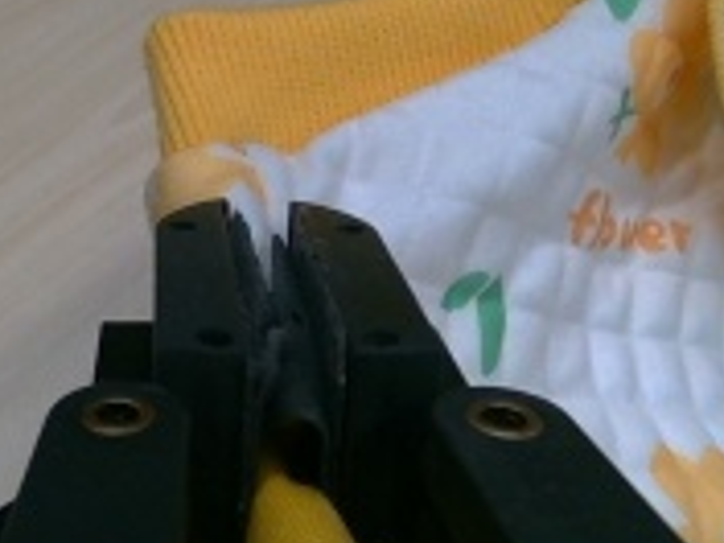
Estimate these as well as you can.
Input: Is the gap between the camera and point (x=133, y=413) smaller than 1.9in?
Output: no
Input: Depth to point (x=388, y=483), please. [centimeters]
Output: 8.1cm
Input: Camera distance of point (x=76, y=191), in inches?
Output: 10.4in
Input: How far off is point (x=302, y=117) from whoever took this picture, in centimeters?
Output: 12.0cm
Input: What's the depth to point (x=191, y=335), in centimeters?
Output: 7.8cm
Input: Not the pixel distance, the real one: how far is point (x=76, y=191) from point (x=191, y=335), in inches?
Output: 8.0in
